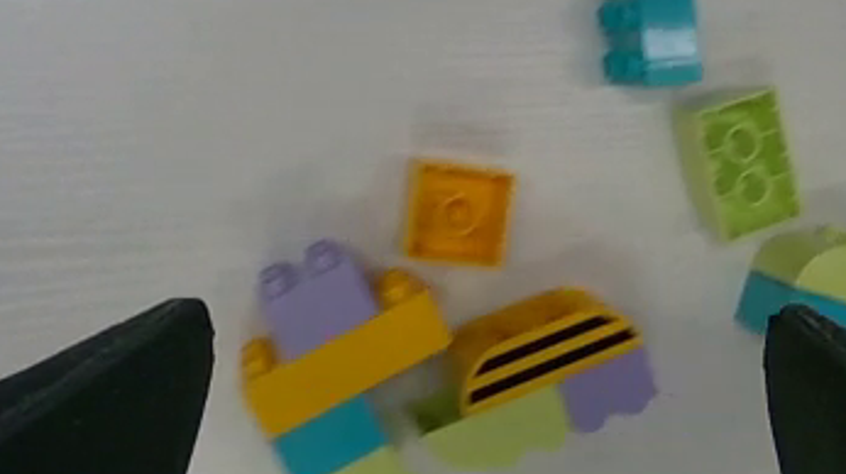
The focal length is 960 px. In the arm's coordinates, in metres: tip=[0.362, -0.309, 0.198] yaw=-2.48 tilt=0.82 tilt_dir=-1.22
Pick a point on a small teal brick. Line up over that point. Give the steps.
Small teal brick: at (343, 436)
Going straight down, the gripper lands at: (338, 210)
Gap right in the picture ~ -0.004 m
Gap up in the picture ~ -0.067 m
Picture right, in the arm's axes = (cos(yaw), sin(yaw)) = (cos(-2.48), sin(-2.48)) = (-0.789, -0.614)
Picture up, in the arm's axes = (-sin(yaw), cos(yaw)) = (0.614, -0.789)
Move = gap right * picture right + gap up * picture up = -0.004 * (-0.789, -0.614) + (-0.067) * (0.614, -0.789) = (-0.038, 0.055) m
New position = tip + move = (0.362, -0.309) + (-0.038, 0.055) = (0.324, -0.254) m
Distance to move = sqrt((-0.038)**2 + 0.055**2) = 0.067 m
Lined up already (within 0.02 m)? 0.067 >= 0.02, so no
